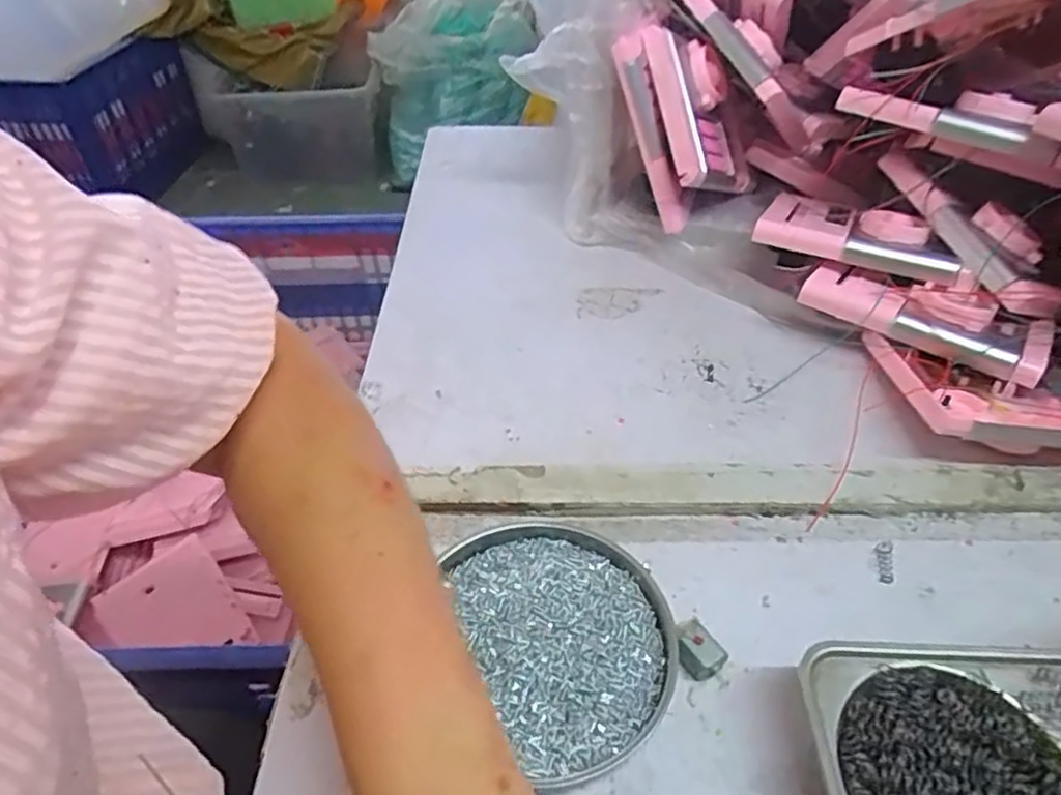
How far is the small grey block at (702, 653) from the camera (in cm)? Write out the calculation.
Opposite edges: (678, 625), (718, 671)
Real size ≈ 3.1 cm
Apparent size = √((718 - 678)² + (671 - 625)²) = 61 px
Focal length ≈ 700 px
Depth = focal length · real size / apparent size = 700 · 3.1 / 61 = 35.6 cm
